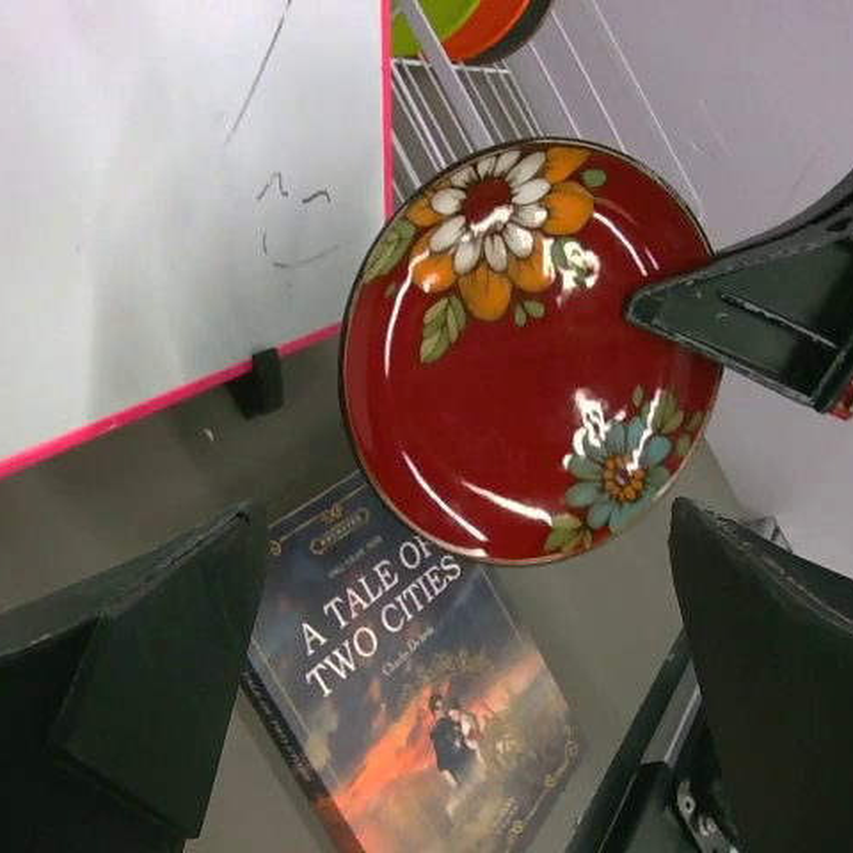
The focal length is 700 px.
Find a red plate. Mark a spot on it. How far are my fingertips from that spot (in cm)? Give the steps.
Where the fingertips would meet: at (464, 517), depth ≈ 14.9 cm
Red plate: at (525, 422), depth ≈ 27.4 cm
Ahead = object depth − fingertip depth = 27.4 − 14.9 = 12.5 cm
Right of the fingertips ≈ 2.4 cm
Down from the fingertips ≈ -2.1 cm
Total distance = √(ahead² + right² + down²) = √(12.5² + 2.4² + (-2.1)²) = 12.9 cm
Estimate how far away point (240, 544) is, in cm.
13.3
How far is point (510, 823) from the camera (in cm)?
34.9
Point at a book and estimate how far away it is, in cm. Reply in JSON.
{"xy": [409, 702], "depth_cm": 33.1}
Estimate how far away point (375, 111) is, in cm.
34.9
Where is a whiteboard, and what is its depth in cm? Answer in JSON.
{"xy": [134, 191], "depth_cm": 25.1}
